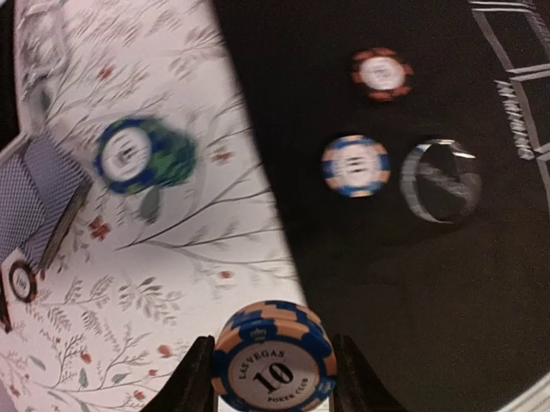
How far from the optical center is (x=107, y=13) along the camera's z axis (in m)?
0.199

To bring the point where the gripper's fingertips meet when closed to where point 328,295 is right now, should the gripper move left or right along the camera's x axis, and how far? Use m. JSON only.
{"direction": "right", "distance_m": 0.037}

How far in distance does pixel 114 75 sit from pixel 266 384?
23.4cm

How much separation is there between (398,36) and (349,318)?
214 mm

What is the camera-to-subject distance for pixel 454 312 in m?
0.184

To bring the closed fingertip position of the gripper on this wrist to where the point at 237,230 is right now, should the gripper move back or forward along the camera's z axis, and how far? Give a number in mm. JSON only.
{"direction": "forward", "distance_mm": 98}

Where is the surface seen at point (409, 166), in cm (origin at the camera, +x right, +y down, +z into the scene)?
(9.4, -2.5, 18.5)

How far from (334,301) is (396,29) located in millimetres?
211

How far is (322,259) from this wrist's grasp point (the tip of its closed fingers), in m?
0.100

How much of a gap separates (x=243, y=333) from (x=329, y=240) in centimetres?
12.0

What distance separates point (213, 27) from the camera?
0.643 ft

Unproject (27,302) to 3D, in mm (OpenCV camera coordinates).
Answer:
(-222, 91, 191)

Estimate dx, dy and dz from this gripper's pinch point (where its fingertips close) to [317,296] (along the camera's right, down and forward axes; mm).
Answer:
(29, 11, 93)

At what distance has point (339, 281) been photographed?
0.187 metres

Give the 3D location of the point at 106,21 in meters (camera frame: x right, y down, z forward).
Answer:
(-0.150, -0.163, 0.199)

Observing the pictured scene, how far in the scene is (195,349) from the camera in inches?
3.17

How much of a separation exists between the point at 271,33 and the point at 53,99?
195 mm

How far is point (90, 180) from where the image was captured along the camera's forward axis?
0.194 m

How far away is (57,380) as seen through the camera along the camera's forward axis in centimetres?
19.1

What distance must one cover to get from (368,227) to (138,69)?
8.13 inches

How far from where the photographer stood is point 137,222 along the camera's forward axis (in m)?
0.193

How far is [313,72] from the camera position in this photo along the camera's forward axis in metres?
0.190
